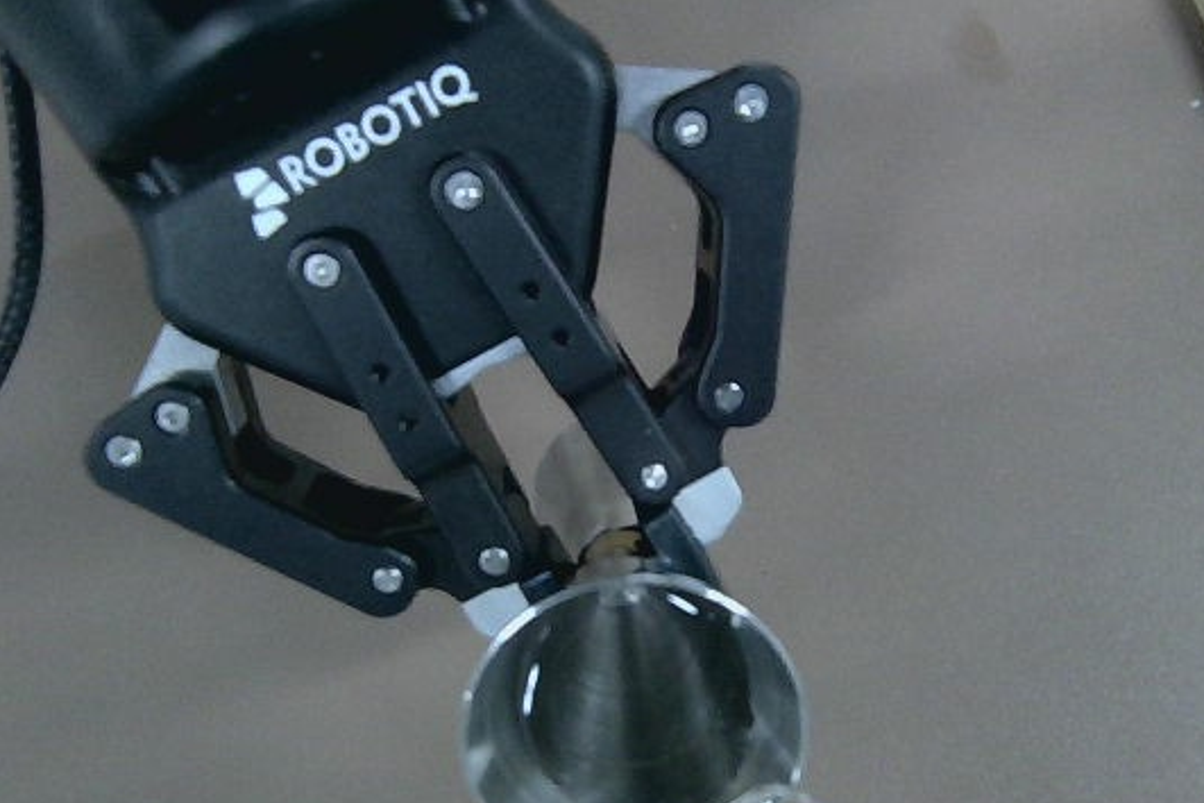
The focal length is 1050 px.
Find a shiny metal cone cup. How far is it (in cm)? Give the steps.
Position in the image: (638, 699)
Endpoints: (475, 795), (771, 637)
Apparent span = √((771 − 475)² + (795 − 637)²) = 336 px
Real span ≈ 4.7 cm
Depth = focal length × real span ÷ apparent span = 1050 × 4.7 ÷ 336 = 14.7 cm
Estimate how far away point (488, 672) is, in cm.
14.4
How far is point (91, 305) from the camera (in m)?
0.334
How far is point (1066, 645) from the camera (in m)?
0.297
